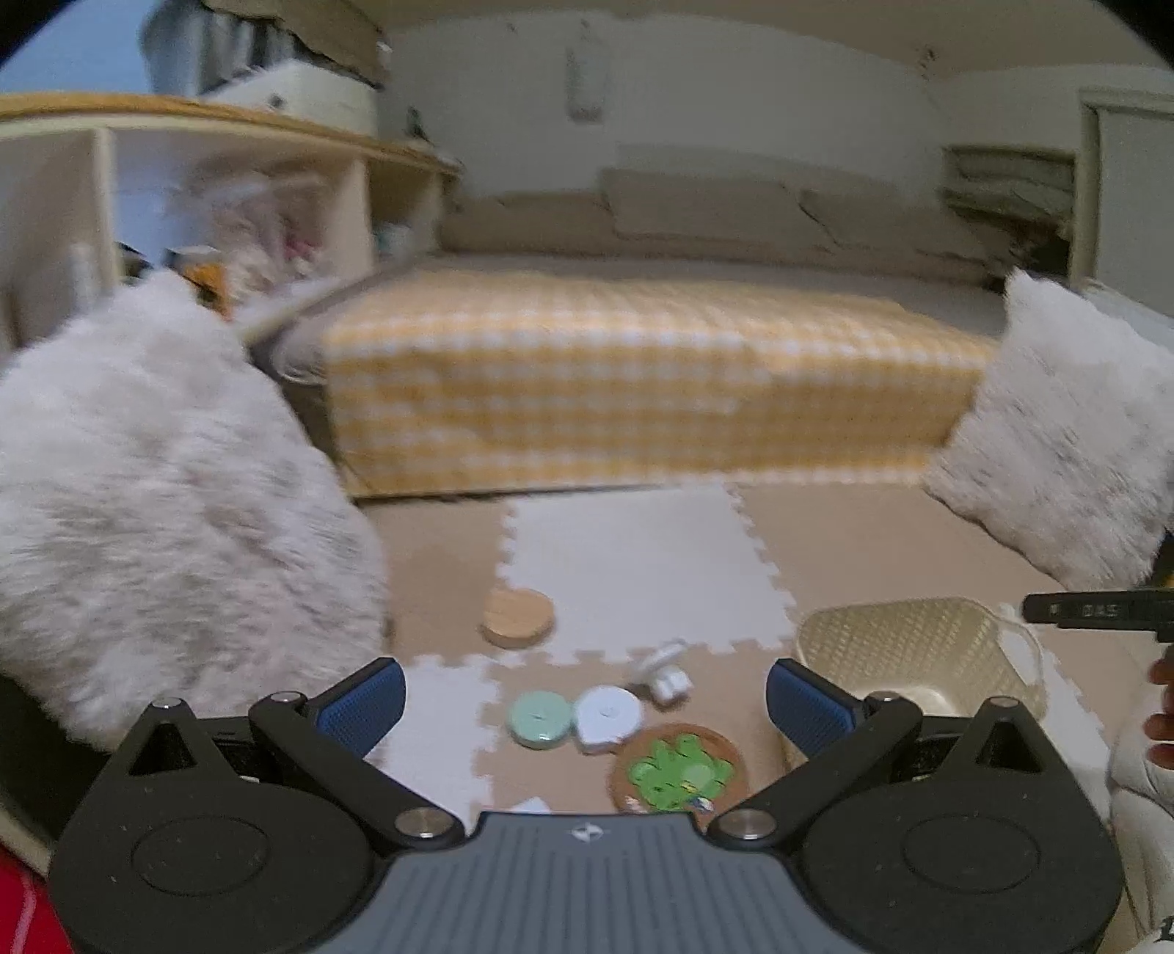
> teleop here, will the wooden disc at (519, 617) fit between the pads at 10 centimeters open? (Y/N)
Y
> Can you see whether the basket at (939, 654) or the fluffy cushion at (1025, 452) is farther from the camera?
The fluffy cushion
